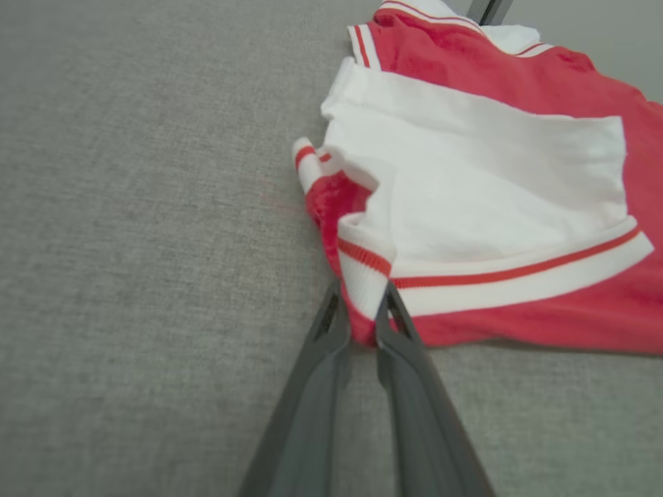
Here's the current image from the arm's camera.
I'm checking: the point at (102,467) further than 5 centimetres from the camera? -> Yes.
quick q: the point at (460,293) farther from cam than the point at (23,443)? -> Yes.
If I'm looking through this camera, how far away is the point at (162,235)? (in centimeters) No need to be exact. Leave out the unit. -> 12
How do the point at (186,90) and the point at (511,460) compare, which is closer to the camera? -> point at (511,460)
Give me the range from the camera to the point at (68,21). (in centimeters) No need to be exact. Leave out the unit. -> 18
What is the true 3D distance from the point at (162,235) to the point at (511,460)? (in centimeters) No need to be exact. Leave out the unit. -> 14
